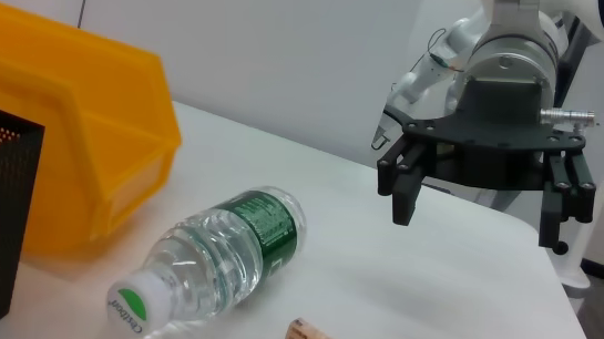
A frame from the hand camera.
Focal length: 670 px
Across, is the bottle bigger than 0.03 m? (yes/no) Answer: Yes.
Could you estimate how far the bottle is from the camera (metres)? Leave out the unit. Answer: 0.397
